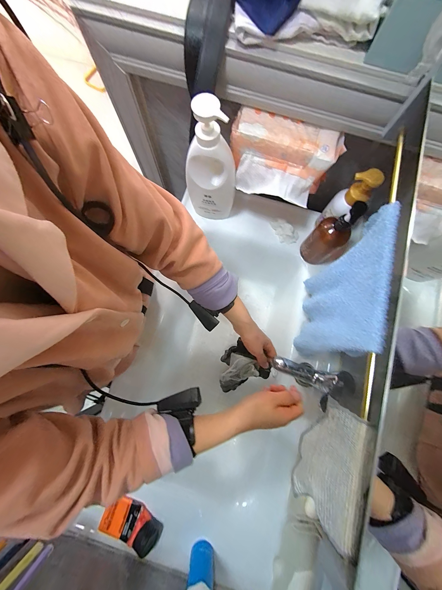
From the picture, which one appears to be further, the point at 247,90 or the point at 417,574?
the point at 247,90

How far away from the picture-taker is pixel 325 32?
1.148ft

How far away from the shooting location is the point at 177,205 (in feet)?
1.126

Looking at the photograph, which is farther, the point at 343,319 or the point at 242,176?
the point at 242,176

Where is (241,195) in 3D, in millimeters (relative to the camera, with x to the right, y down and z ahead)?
(61, -298, 659)

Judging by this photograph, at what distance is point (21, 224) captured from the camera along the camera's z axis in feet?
0.494

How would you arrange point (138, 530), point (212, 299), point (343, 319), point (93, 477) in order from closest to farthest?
point (93, 477), point (343, 319), point (212, 299), point (138, 530)

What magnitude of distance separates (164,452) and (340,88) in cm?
64.8

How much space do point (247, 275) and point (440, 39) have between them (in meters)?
0.530

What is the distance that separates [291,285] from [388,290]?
1.264ft

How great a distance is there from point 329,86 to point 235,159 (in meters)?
0.200

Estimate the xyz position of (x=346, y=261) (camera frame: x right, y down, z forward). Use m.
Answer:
(0.227, -0.060, 0.397)

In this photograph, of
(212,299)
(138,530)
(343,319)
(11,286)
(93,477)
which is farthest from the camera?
(138,530)

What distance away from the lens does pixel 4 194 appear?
0.471 feet

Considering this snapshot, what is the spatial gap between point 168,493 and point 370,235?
0.728m

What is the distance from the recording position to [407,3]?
0.298 meters

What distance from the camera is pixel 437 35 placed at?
0.903 feet

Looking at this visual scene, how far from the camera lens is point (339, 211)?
1.695ft

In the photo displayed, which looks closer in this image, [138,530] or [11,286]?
[11,286]

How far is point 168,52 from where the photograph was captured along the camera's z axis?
40.1 centimetres

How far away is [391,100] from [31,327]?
0.594m

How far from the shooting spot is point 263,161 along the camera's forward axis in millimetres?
481

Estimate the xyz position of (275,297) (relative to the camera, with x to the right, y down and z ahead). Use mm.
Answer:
(174, 7, 707)
